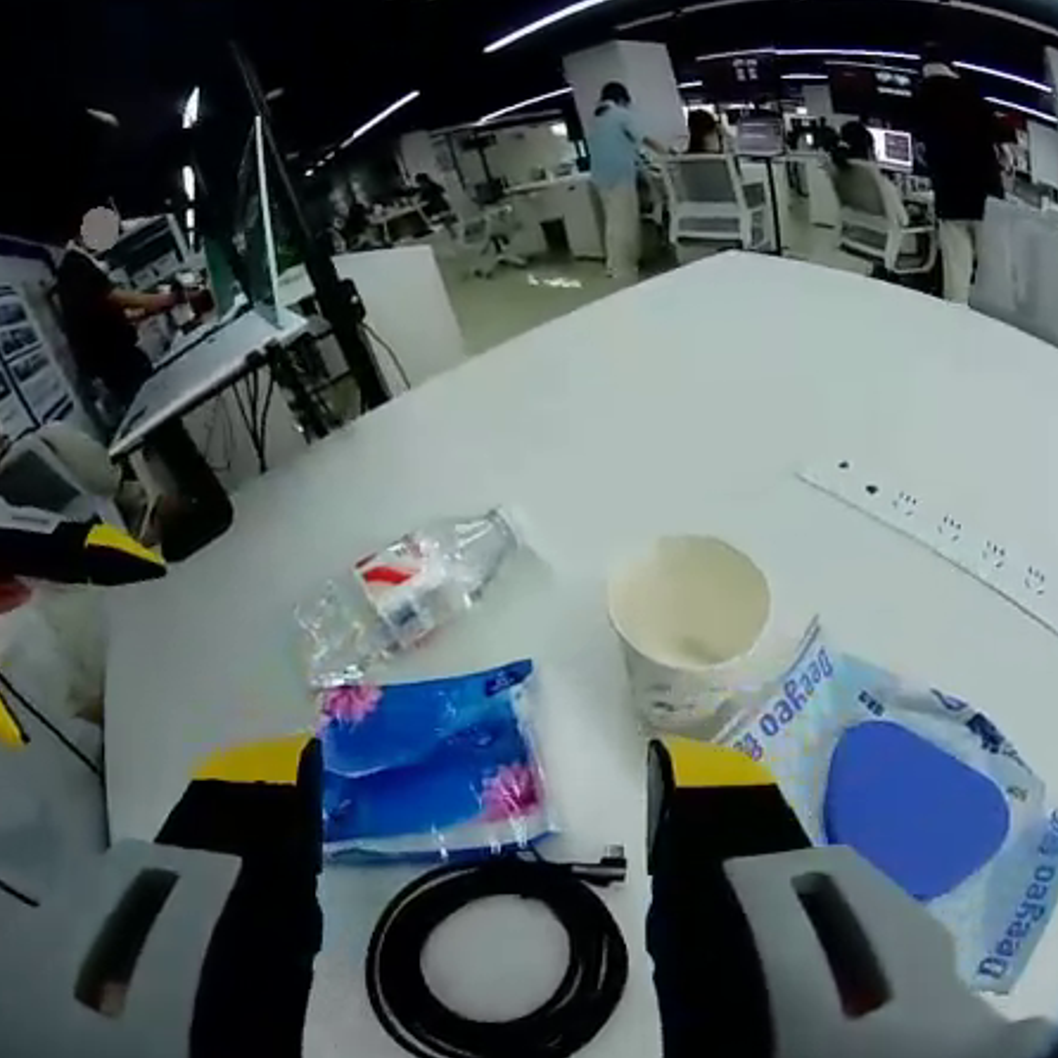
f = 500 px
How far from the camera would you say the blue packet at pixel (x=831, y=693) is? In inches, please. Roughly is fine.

Around 7 inches

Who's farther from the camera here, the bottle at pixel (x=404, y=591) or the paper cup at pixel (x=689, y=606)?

The bottle

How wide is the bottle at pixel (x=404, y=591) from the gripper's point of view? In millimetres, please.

Around 58 millimetres

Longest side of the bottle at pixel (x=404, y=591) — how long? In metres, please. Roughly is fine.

Around 0.15 metres

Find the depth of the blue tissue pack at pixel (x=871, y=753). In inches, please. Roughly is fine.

Around 6 inches

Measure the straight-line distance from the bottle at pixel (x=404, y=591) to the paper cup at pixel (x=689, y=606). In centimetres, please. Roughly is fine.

Around 15 centimetres

